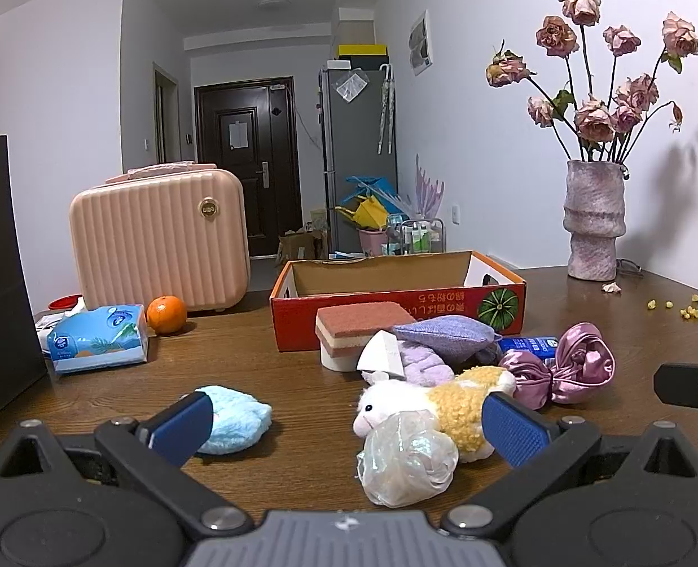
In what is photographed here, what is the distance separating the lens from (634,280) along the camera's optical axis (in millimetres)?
729

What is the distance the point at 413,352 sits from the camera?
1.313 ft

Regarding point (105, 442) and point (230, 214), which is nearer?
point (105, 442)

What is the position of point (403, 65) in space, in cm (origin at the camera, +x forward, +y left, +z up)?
(263.4, -37.7, 150.8)

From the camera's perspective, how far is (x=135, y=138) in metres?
2.722

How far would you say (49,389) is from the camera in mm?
423

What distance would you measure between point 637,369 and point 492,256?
135.1cm

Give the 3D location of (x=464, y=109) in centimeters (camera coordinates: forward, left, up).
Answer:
(180.1, -53.7, 81.1)

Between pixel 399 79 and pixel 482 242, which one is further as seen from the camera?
pixel 399 79

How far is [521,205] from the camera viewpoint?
55.79 inches

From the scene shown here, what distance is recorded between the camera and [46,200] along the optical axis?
241.2 centimetres

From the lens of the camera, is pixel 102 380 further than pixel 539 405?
Yes

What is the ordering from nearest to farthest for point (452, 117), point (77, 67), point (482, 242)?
1. point (482, 242)
2. point (452, 117)
3. point (77, 67)

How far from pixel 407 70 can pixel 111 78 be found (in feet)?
6.638

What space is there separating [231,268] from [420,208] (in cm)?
218.2

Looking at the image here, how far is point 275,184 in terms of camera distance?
15.688 feet

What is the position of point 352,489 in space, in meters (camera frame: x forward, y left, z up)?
(0.278, -0.002, -0.147)

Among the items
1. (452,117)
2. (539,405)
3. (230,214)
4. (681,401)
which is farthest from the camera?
(452,117)

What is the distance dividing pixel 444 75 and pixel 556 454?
224.2 cm

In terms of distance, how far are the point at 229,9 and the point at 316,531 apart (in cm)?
446.7

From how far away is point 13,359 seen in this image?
0.394 meters

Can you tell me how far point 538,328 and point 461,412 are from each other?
0.322 metres

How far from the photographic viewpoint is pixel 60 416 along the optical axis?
0.364 m
